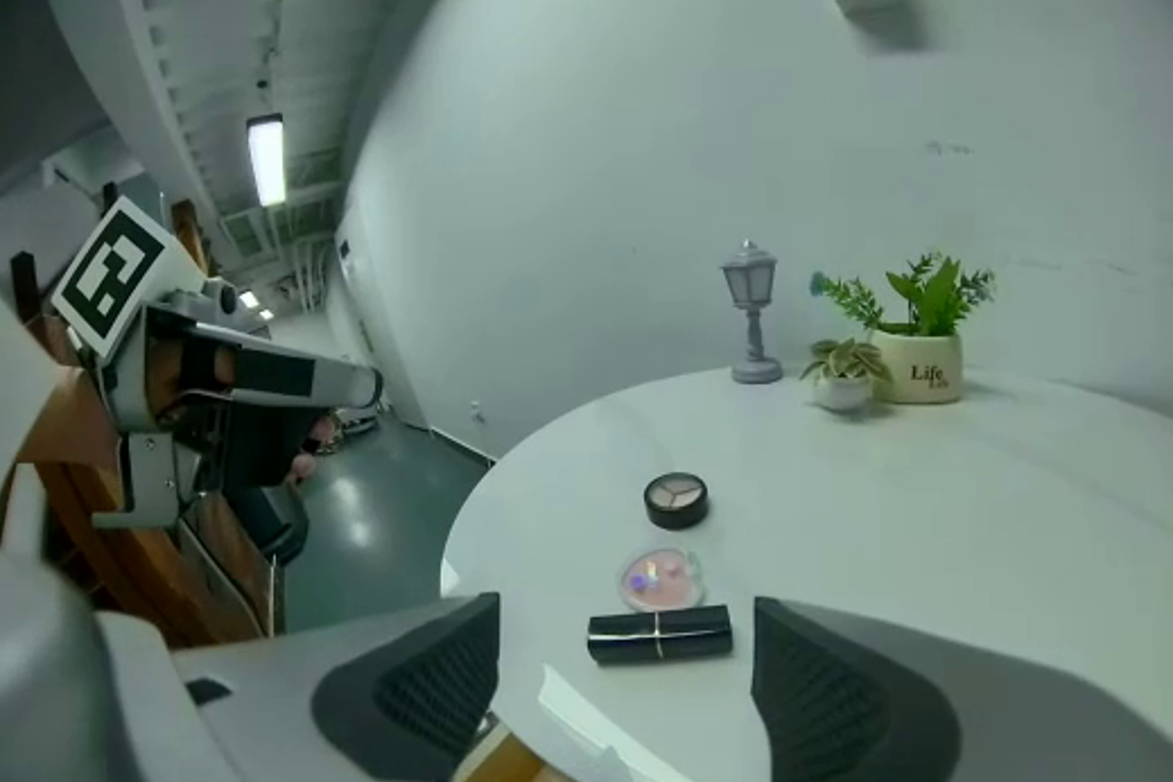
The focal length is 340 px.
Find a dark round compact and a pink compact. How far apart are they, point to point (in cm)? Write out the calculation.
Dark round compact: at (672, 498), depth ≈ 25.4 cm
Pink compact: at (663, 581), depth ≈ 20.5 cm
Offset across the image ≈ 4.6 cm
Depth offset = 25.4 − 20.5 = 4.9 cm
Distance = √(offset across the image² + depth offset²) = √(4.6² + 4.9²) = 6.7 cm
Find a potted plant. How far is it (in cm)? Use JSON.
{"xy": [923, 335], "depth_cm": 31.6}
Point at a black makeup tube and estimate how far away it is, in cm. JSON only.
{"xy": [663, 633], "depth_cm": 15.8}
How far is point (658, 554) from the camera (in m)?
0.227
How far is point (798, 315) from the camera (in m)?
0.539
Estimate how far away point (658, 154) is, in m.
0.561
